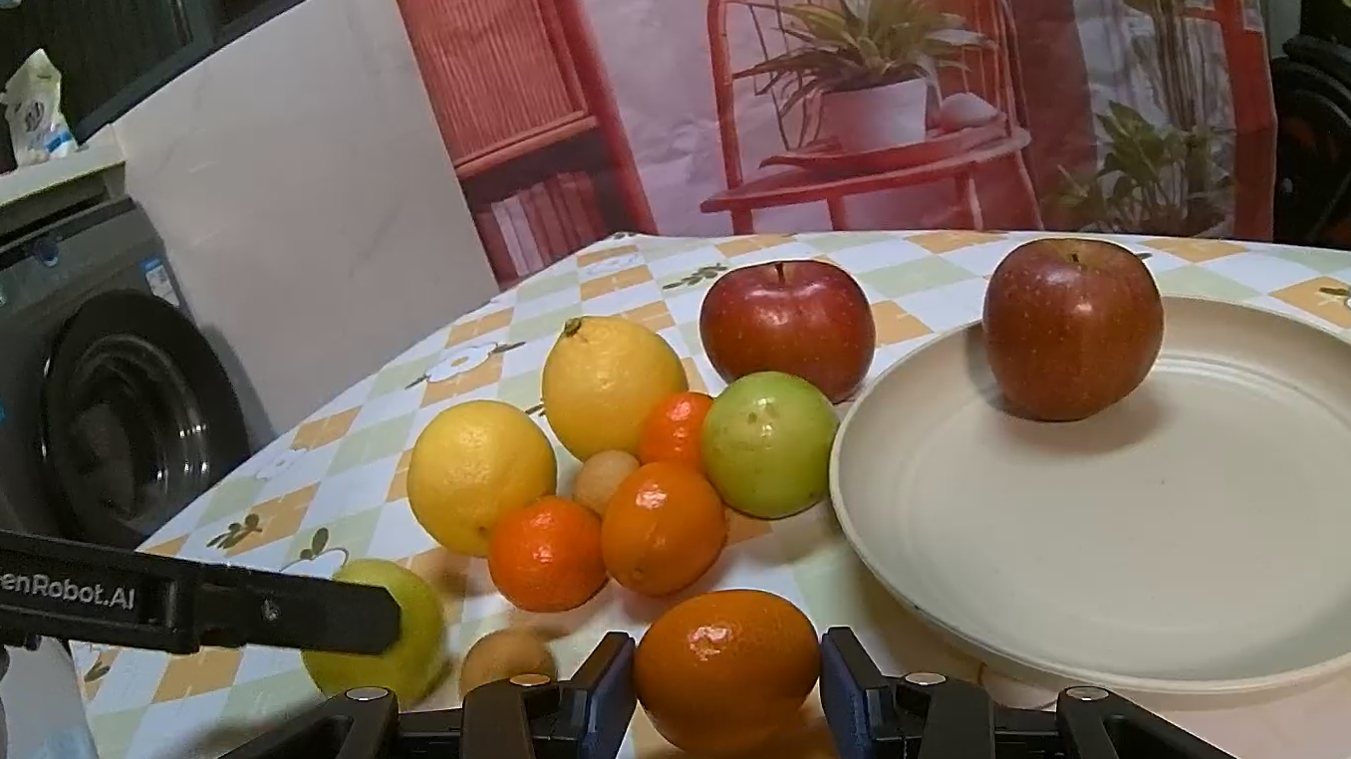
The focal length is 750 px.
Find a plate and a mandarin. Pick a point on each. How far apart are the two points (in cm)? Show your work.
Plate: pixel (1212, 624), depth: about 15.3 cm
Mandarin: pixel (728, 668), depth: about 13.3 cm
Offset across the image: about 11.9 cm
Depth offset = 15.3 - 13.3 = 2.0 cm
Straight-line distance = sqrt(offset across the image^2 + depth offset^2) = sqrt(11.9^2 + 2.0^2) = 12.1 cm
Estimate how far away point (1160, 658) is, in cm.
15.1
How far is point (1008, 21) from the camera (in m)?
0.801
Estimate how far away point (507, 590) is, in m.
0.223
